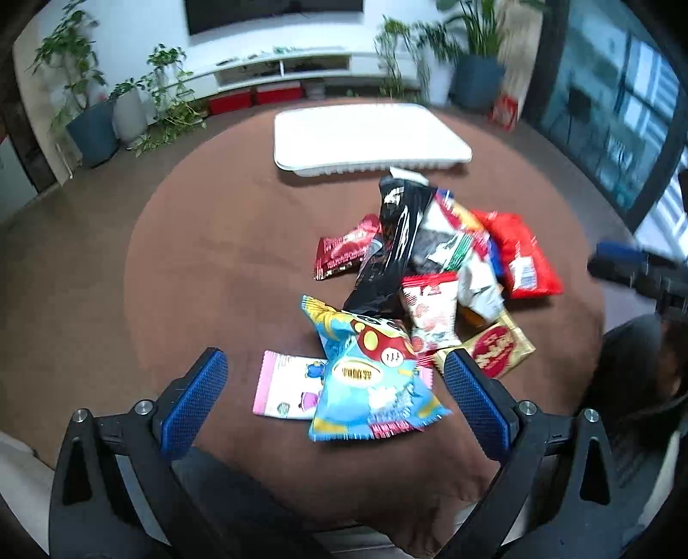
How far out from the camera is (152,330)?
226 mm

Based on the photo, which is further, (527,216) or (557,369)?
(527,216)

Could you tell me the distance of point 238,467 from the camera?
15.9 cm

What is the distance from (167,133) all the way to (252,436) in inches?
90.54

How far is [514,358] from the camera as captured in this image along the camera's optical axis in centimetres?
18.7

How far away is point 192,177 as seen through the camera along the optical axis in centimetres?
37.7

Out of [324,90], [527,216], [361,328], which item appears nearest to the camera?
[361,328]

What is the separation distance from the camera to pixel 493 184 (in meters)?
0.37

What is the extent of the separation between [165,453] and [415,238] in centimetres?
23.4

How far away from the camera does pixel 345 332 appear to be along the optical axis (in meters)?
0.16

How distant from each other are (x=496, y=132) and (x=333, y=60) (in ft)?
5.10

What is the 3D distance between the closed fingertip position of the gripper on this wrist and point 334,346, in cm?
4.3

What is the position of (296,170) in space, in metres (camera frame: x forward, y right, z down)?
(0.339, -0.054, -0.151)

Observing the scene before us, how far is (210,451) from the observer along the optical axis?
16.5cm

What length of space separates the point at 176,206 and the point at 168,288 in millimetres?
154

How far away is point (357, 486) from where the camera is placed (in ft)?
0.50

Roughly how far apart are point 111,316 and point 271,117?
0.97 meters

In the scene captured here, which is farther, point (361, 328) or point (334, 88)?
point (334, 88)

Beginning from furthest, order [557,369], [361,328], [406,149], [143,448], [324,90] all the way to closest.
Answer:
[324,90] → [406,149] → [557,369] → [361,328] → [143,448]

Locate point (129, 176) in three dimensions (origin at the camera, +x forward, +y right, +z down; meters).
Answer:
(1.357, -1.454, -0.746)

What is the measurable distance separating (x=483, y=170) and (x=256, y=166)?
38.4 centimetres

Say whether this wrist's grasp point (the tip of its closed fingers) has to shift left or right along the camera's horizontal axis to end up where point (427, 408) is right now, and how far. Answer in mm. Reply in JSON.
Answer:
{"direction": "right", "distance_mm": 59}

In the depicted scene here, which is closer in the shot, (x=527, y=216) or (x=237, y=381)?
(x=237, y=381)

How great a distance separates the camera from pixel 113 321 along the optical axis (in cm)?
79.0

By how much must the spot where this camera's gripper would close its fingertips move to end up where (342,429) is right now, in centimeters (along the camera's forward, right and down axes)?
(0.2, 0.4, 4.7)

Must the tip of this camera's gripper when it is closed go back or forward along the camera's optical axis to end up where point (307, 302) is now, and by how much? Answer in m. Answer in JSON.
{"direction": "forward", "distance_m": 0.057}

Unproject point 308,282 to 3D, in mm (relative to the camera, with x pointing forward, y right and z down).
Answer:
(260, -26, 1)
